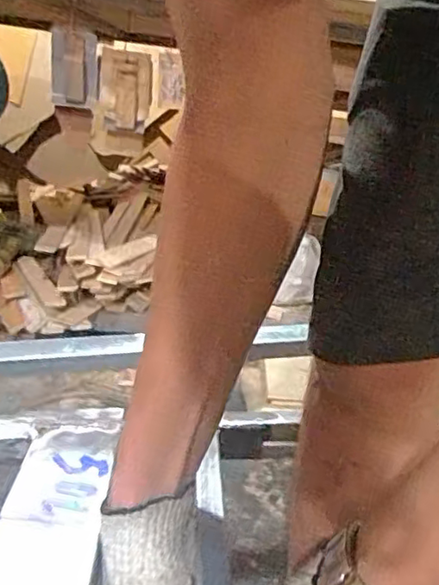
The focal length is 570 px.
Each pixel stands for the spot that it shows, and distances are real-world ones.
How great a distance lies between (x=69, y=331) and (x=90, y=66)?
50.0 cm

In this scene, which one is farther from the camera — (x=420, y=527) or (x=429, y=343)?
(x=429, y=343)

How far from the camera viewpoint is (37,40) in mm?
2389

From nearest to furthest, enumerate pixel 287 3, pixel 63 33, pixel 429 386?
pixel 287 3 < pixel 429 386 < pixel 63 33

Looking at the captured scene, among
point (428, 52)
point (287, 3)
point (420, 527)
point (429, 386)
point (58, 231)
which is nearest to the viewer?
point (420, 527)

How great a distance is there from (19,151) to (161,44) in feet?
4.786

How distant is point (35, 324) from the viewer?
1.173 meters

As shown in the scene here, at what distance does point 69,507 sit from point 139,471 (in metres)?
0.057

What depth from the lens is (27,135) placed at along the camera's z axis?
2420 mm

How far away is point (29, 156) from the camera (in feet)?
7.873

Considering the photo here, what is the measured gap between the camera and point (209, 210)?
33.4 cm

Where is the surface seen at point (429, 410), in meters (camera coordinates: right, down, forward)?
(0.139, 0.077, 0.361)

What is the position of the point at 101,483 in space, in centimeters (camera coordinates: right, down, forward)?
(-6.9, 11.8, 38.3)

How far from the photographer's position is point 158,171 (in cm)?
229.3

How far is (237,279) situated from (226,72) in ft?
0.377

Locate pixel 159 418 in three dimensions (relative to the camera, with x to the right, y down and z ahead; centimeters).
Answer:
(-3.1, 7.1, 34.3)

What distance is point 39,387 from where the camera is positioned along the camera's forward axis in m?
1.181

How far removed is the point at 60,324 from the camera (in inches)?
46.49

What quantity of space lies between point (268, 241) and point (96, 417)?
0.210 meters

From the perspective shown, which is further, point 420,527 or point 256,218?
point 256,218

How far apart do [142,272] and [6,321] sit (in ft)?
0.886

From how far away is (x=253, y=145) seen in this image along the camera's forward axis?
32.3cm
